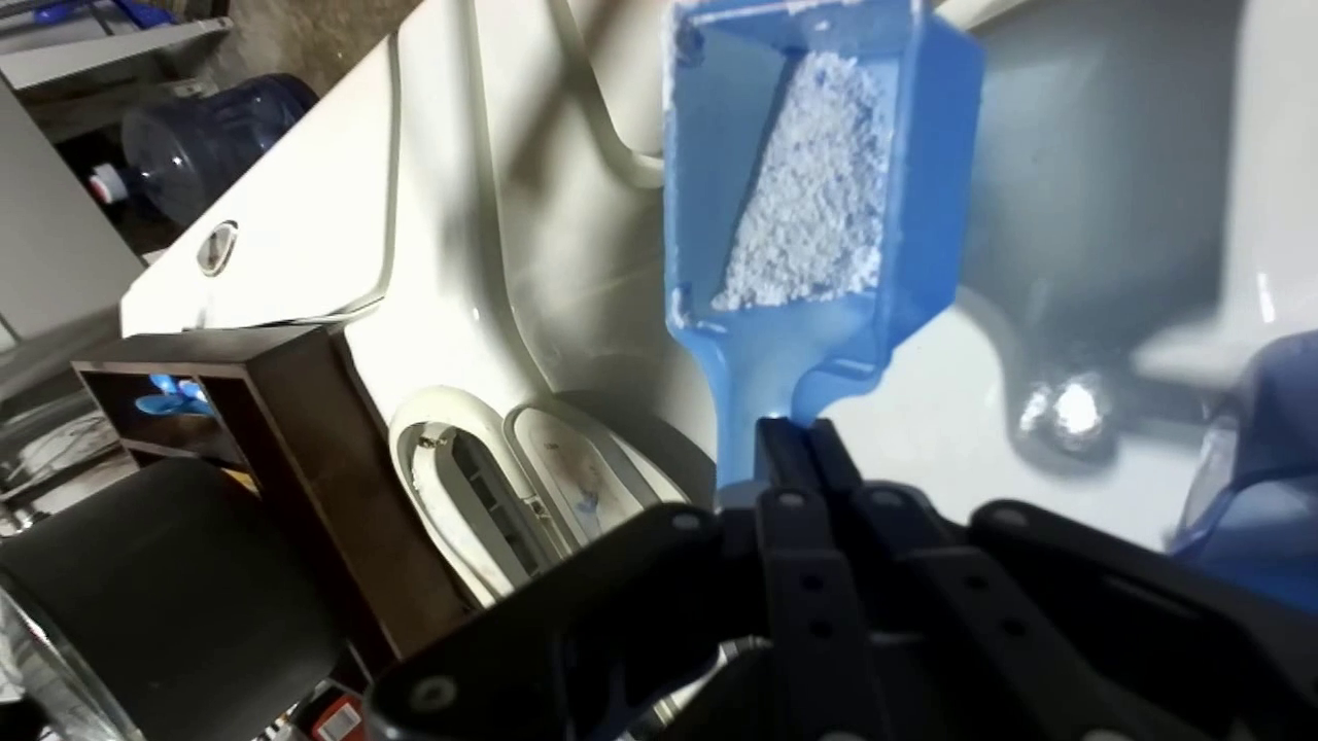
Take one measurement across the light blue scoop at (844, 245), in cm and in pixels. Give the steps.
True size ≈ 6.6 cm
Edges: (664, 245), (962, 245)
Apparent size = 962 − 664 = 298 px
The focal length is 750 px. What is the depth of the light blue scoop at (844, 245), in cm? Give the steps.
Distance = focal length × true size ÷ apparent size = 750 × 6.6 ÷ 298 = 16.6 cm
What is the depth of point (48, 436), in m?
1.389
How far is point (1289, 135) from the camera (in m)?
0.163
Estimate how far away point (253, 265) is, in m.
0.526
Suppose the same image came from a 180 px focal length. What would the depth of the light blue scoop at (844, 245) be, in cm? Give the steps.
Distance = focal length × true size ÷ apparent size = 180 × 6.6 ÷ 298 = 4.0 cm
